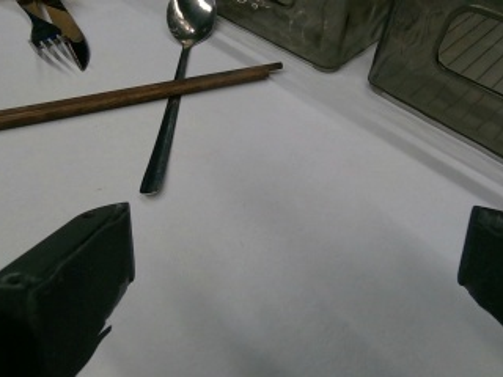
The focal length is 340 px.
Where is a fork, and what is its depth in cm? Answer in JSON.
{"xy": [55, 36], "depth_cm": 24.7}
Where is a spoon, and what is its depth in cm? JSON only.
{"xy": [187, 30], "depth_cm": 24.5}
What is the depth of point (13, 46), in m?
0.248
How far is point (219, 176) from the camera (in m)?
0.172
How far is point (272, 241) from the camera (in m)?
0.150
